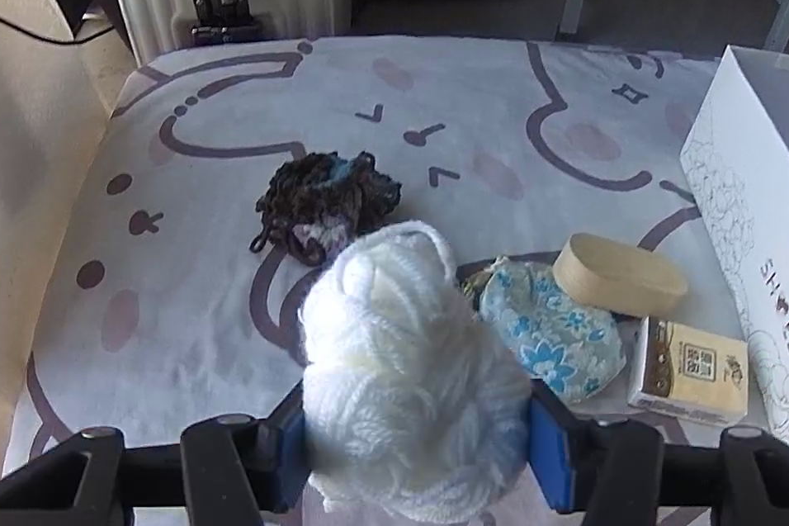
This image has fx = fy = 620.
The segment joining the white yarn ball seen at (417, 398) and the white cardboard box seen at (761, 156) has a length of 0.338 metres.
Measured across, the white yarn ball comes to 0.047 metres.
